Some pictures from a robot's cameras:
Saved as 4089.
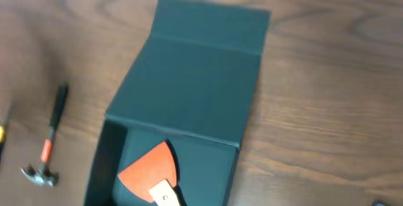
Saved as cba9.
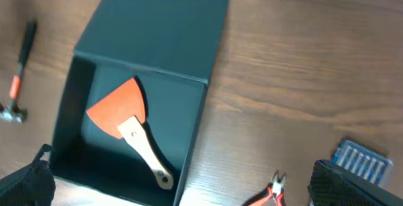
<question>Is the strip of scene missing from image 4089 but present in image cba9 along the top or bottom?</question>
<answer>bottom</answer>
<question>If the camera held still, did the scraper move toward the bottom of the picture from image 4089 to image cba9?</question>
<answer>no</answer>
